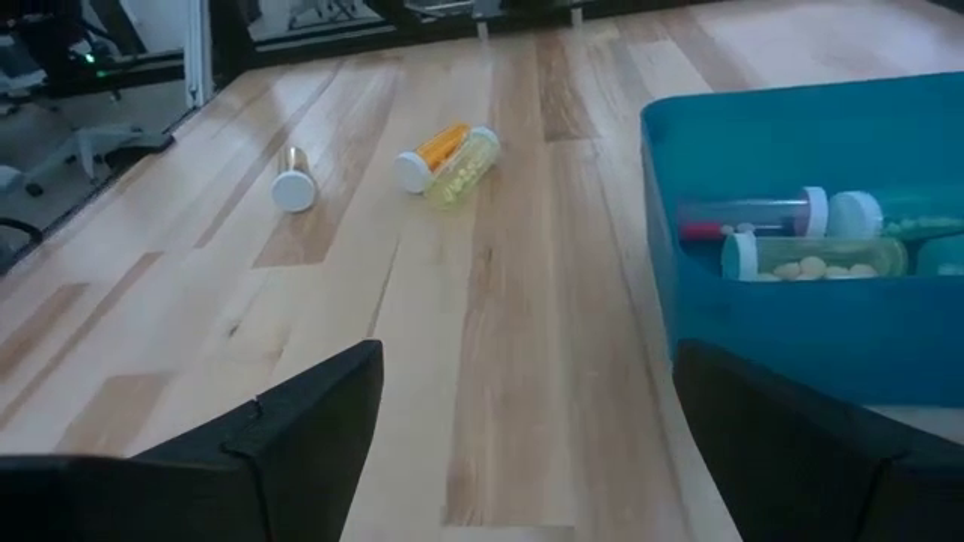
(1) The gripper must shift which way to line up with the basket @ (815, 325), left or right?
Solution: right
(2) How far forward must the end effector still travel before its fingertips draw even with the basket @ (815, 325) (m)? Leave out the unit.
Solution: 0.034
